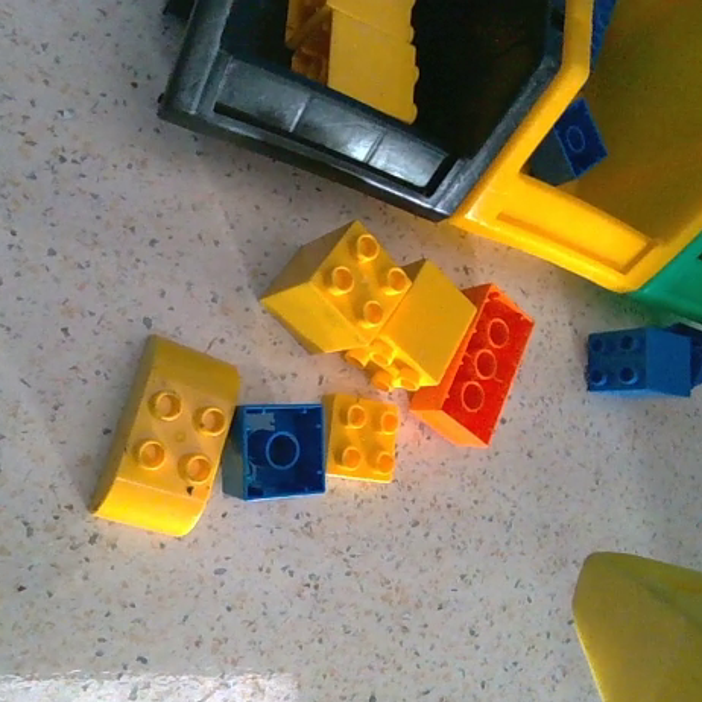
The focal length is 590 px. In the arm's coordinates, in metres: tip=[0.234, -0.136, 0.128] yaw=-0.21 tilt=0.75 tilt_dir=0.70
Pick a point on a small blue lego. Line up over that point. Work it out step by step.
Small blue lego: at (275, 447)
Spot straight below the gripper: (119, 503)
Error right in the image ~ 0.053 m
Error up in the image ~ 0.016 m
Image right, in the arm's axes = (cos(yaw), sin(yaw)) = (cos(-0.21), sin(-0.21)) = (0.978, -0.208)
Image up, in the arm's axes = (-sin(yaw), cos(yaw)) = (0.208, 0.978)
Move = error right * image right + error up * image up = 0.053 * (0.978, -0.208) + 0.016 * (0.208, 0.978) = (0.055, 0.005) m
Target = tip + move = (0.234, -0.136) + (0.055, 0.005) = (0.289, -0.131) m
Length of the move = sqrt(0.055**2 + 0.005**2) = 0.055 m
Lined up before the move (within 0.02 m)? 0.055 >= 0.02, so no
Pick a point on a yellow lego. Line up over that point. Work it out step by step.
Yellow lego: at (173, 424)
Spot straight below the gripper: (119, 503)
Error right in the image ~ 0.016 m
Error up in the image ~ 0.024 m
Image right, in the arm's axes = (cos(yaw), sin(yaw)) = (cos(-0.21), sin(-0.21)) = (0.978, -0.208)
Image up, in the arm's axes = (-sin(yaw), cos(yaw)) = (0.208, 0.978)
Move = error right * image right + error up * image up = 0.016 * (0.978, -0.208) + 0.024 * (0.208, 0.978) = (0.021, 0.020) m
Target = tip + move = (0.234, -0.136) + (0.021, 0.020) = (0.255, -0.116) m
Length of the move = sqrt(0.021**2 + 0.020**2) = 0.029 m
Lined up before the move (within 0.02 m)? 0.029 >= 0.02, so no
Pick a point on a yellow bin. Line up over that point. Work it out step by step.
Yellow bin: at (666, 91)
Spot straight below the gripper: (119, 503)
Error right in the image ~ 0.247 m
Error up in the image ~ 0.184 m
Image right, in the arm's axes = (cos(yaw), sin(yaw)) = (cos(-0.21), sin(-0.21)) = (0.978, -0.208)
Image up, in the arm's axes = (-sin(yaw), cos(yaw)) = (0.208, 0.978)
Move = error right * image right + error up * image up = 0.247 * (0.978, -0.208) + 0.184 * (0.208, 0.978) = (0.280, 0.129) m
Target = tip + move = (0.234, -0.136) + (0.280, 0.129) = (0.514, -0.007) m
Length of the move = sqrt(0.280**2 + 0.129**2) = 0.308 m
Lined up before the move (within 0.02 m)? 0.308 >= 0.02, so no
